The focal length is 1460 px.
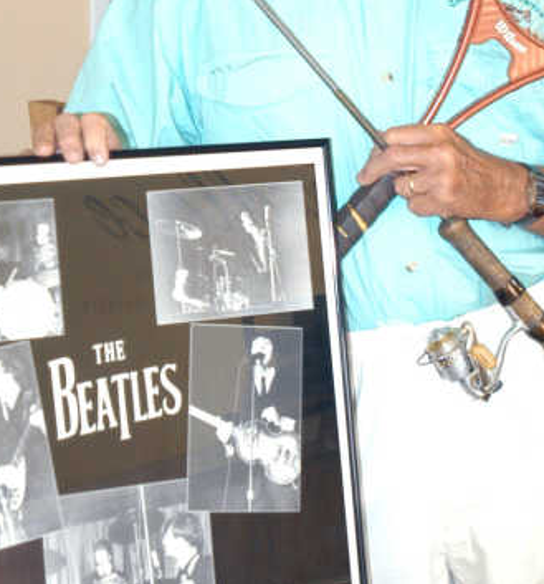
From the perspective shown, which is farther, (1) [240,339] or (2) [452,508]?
(2) [452,508]

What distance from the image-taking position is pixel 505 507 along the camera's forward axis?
147cm

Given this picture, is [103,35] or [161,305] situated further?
[103,35]

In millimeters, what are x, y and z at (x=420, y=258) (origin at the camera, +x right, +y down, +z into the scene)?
(147, -33, 1444)

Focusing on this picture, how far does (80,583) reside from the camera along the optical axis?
1063mm

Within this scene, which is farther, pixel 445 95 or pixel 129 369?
pixel 445 95

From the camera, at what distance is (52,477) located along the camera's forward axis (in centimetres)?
106

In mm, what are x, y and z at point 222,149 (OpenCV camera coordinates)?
(-39, -111, 1138)

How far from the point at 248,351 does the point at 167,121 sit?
45cm

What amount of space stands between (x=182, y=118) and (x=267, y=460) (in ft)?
1.71

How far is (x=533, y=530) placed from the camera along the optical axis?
148cm

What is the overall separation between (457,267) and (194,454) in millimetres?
445

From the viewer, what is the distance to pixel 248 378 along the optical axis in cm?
113

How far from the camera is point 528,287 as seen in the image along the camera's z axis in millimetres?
1514

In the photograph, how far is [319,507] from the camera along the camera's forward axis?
45.0 inches

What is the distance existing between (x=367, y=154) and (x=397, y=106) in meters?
0.06

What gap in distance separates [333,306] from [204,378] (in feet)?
0.40

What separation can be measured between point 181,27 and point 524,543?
0.63 m

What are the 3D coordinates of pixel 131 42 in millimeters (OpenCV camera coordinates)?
(-147, -261, 1520)

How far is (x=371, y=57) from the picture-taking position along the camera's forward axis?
147 cm

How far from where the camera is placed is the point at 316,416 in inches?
45.2
